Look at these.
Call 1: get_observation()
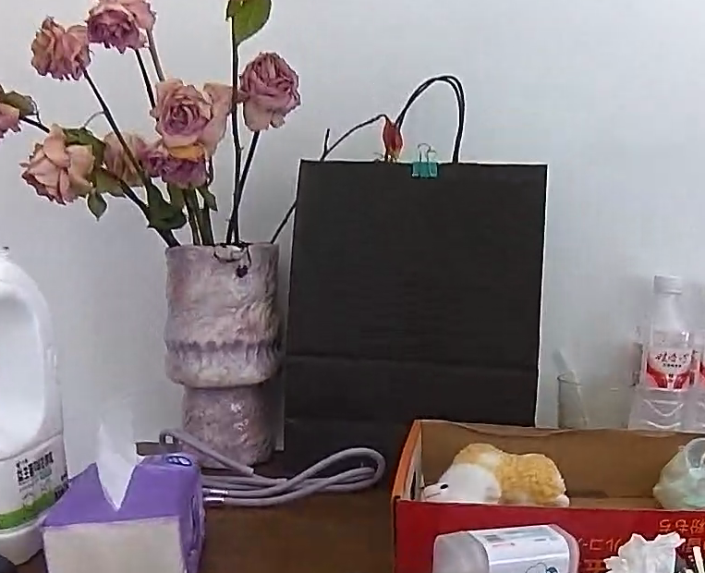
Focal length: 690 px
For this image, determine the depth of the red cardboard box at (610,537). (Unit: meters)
0.408 metres
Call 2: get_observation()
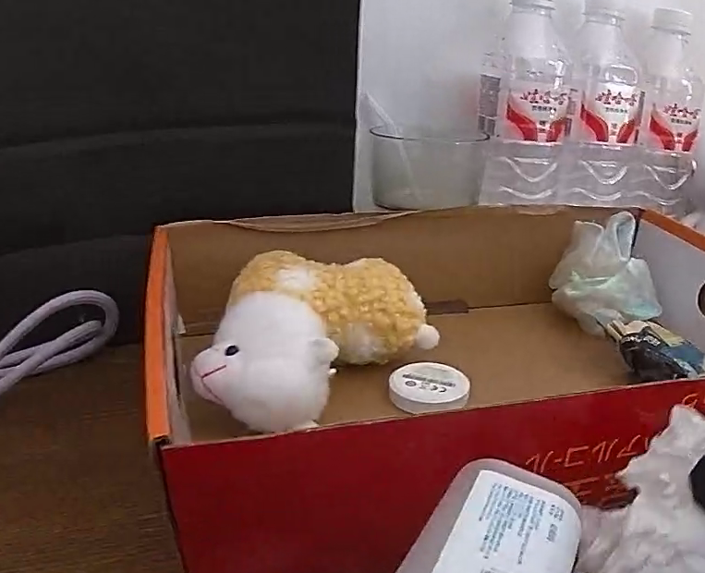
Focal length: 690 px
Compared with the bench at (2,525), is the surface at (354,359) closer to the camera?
nope
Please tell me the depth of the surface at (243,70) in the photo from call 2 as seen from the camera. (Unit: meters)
0.378 metres
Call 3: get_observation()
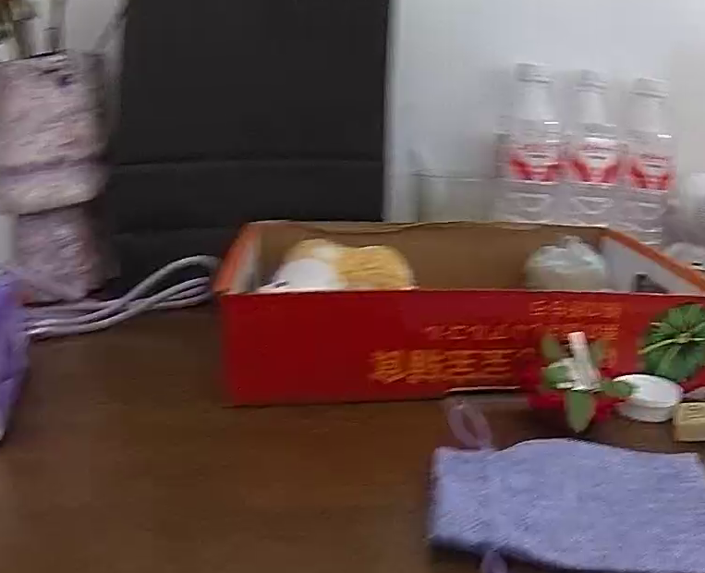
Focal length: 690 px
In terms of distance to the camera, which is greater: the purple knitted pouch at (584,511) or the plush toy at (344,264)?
the plush toy
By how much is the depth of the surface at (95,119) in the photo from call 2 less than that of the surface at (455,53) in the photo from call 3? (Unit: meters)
0.311 metres
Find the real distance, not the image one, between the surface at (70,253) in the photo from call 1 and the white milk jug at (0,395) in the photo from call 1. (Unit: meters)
0.395 metres
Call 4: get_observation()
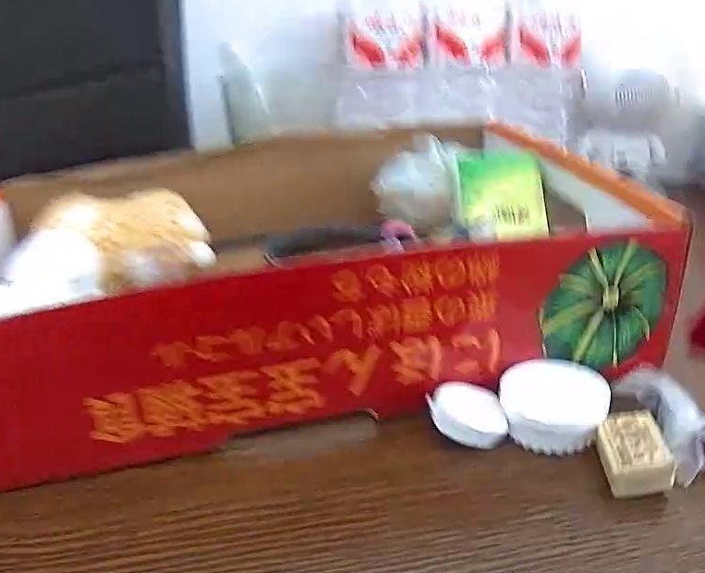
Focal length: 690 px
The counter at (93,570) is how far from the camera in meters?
0.196 metres
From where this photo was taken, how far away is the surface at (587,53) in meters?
0.517 metres
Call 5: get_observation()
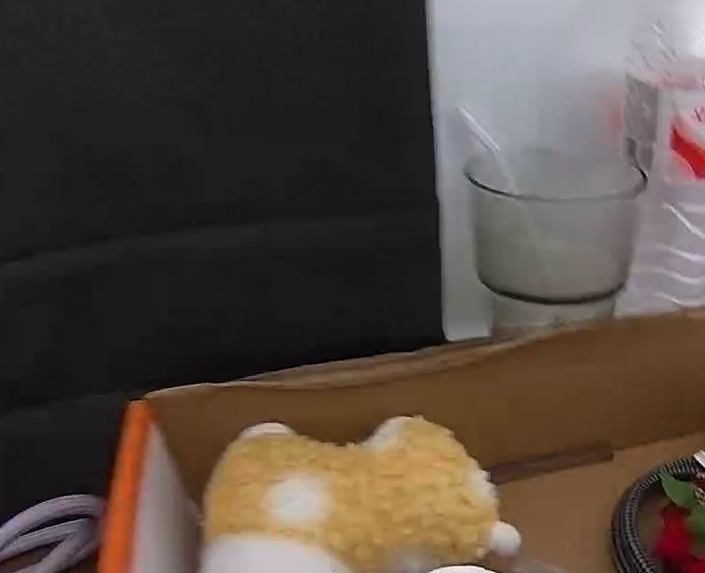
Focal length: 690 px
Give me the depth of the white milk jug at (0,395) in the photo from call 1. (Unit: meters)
0.501 metres
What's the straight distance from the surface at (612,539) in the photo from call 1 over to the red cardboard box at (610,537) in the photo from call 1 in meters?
0.002 metres
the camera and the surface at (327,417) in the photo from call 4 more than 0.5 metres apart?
nope
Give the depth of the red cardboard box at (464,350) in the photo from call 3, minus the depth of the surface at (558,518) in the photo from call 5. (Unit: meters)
0.146 metres
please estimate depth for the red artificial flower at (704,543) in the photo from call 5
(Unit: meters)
0.201 metres
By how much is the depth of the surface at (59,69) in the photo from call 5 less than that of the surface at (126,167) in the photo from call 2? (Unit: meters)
0.175 metres
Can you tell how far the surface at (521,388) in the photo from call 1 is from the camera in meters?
0.644 metres
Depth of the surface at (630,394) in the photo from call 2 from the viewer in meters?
0.216 metres
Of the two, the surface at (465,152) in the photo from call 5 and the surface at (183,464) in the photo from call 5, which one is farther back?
the surface at (465,152) in the photo from call 5
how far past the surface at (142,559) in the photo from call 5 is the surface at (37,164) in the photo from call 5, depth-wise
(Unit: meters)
0.034 metres
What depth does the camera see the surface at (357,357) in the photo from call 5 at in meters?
0.263 metres
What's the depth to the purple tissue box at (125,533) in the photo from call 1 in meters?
0.406 metres
